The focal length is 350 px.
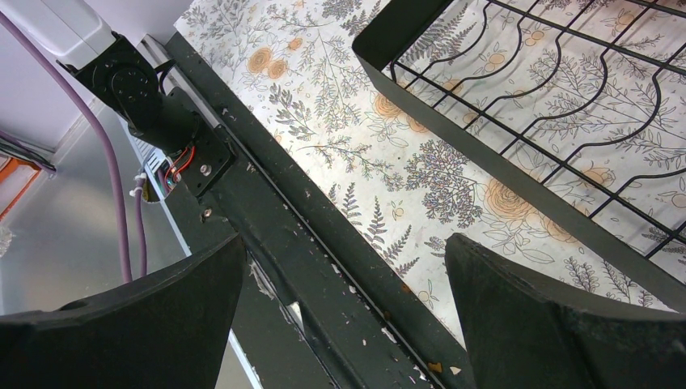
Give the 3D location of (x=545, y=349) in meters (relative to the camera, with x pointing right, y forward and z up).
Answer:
(0.043, 0.074, -0.032)

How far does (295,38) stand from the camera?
1.451ft

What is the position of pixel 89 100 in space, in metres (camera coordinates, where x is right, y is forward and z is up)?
(-0.472, 0.634, 0.179)

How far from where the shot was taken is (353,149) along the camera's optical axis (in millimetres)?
348

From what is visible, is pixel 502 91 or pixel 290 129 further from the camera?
pixel 290 129

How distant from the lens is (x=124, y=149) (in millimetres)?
542

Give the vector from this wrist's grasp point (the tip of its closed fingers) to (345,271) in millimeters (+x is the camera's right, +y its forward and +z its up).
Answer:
(-1, 166, -48)

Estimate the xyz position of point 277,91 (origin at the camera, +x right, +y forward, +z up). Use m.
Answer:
(-0.085, 0.426, 0.130)

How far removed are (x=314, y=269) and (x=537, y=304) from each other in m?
0.260

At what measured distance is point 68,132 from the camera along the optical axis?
2.114 ft

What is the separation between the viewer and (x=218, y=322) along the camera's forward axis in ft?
0.392

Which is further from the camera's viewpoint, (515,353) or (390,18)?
(390,18)

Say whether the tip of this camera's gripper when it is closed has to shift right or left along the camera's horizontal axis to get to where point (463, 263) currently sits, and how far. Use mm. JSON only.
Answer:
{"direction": "right", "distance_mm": 43}

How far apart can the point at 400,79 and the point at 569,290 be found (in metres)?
0.300

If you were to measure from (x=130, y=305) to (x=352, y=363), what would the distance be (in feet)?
0.777

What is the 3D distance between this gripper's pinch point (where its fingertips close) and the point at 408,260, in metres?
0.151

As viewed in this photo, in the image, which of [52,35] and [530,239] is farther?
[52,35]

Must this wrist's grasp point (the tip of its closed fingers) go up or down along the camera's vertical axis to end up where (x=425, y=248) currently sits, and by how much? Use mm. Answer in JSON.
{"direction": "down", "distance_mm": 22}

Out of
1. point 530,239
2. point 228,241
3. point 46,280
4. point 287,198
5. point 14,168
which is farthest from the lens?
point 14,168

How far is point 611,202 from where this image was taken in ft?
0.779

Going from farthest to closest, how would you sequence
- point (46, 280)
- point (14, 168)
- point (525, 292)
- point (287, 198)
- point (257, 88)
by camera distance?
point (14, 168)
point (46, 280)
point (257, 88)
point (287, 198)
point (525, 292)

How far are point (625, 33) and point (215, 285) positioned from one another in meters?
0.340

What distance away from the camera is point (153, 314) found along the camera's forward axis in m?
0.080

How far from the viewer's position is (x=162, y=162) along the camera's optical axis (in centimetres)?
48.6

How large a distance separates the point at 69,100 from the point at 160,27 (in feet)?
0.686

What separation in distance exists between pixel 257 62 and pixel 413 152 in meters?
0.269

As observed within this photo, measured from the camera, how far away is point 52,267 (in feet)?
1.735
